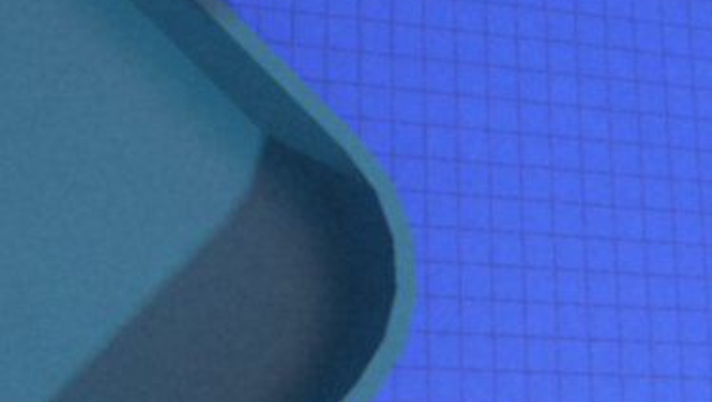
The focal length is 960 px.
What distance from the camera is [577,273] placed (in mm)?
246

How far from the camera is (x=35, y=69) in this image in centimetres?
20.7

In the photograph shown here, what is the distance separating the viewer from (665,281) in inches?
10.01

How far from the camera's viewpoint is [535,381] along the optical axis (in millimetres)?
236

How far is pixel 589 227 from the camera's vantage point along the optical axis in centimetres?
25.0

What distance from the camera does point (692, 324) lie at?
254mm

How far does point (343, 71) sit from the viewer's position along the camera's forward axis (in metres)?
0.236

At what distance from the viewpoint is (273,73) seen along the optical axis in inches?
7.82

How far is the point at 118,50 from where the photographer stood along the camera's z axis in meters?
0.215
